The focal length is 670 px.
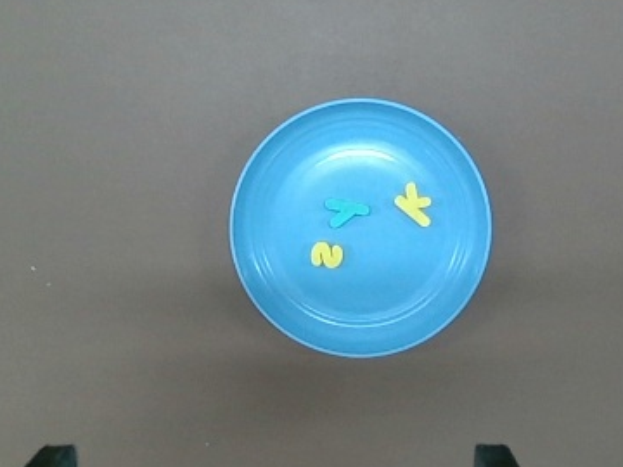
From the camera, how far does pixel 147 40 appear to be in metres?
0.519

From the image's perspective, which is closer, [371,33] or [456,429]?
[371,33]

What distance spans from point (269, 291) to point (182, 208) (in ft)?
0.315

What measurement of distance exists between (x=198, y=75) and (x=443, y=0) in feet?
0.651

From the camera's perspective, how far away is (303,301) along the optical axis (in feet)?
1.739

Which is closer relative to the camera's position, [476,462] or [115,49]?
[476,462]

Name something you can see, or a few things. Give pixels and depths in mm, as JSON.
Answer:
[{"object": "blue plate", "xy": [367, 305], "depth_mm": 530}]

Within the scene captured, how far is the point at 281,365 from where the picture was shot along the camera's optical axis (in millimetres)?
550

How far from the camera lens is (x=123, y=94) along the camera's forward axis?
1.722 ft

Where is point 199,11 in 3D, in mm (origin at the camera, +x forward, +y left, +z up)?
(514, 87, 173)

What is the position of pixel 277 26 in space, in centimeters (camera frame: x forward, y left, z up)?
(51.4, 2.6, 16.0)

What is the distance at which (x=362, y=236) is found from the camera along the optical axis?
1.723ft

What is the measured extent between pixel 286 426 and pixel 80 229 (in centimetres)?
23.2

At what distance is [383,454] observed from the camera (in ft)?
1.828

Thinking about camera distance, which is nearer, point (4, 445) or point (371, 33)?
point (371, 33)

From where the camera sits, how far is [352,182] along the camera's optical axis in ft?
1.707

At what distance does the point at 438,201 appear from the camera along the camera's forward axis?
0.516m

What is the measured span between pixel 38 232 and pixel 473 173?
1.136 feet
